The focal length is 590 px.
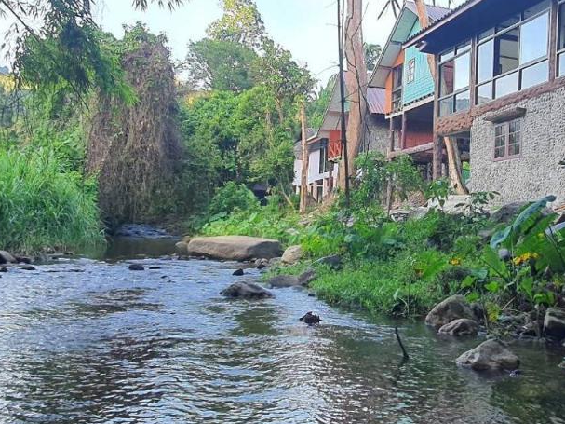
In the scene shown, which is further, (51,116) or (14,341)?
(51,116)

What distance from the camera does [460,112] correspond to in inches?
700

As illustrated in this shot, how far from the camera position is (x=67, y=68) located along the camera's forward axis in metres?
7.54

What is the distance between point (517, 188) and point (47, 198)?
1150cm

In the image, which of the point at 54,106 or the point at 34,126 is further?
the point at 34,126

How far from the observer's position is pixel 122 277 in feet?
32.1

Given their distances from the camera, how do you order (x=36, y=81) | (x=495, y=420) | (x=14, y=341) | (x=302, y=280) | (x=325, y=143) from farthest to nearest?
(x=325, y=143)
(x=302, y=280)
(x=36, y=81)
(x=14, y=341)
(x=495, y=420)

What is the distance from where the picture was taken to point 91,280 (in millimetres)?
9184

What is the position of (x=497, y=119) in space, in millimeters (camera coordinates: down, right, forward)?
(-2571, 6008, 15703)

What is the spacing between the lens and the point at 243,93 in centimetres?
3167

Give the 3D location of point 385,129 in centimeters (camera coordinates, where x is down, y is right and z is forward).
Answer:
(-397, 499, 2752)

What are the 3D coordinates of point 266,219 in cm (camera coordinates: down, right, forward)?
(26, -51, 2190)

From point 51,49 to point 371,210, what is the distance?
546 cm

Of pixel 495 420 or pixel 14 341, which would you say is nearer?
pixel 495 420

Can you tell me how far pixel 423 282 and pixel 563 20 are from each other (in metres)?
10.4

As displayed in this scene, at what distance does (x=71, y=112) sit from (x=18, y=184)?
16.5ft

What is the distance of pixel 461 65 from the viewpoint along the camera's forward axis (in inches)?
718

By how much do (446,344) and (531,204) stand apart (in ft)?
5.33

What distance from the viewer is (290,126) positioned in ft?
102

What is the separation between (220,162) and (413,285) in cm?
2443

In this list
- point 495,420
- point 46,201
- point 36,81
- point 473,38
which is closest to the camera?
point 495,420

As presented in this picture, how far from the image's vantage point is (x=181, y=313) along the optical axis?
6.23 m

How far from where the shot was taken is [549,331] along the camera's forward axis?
188 inches
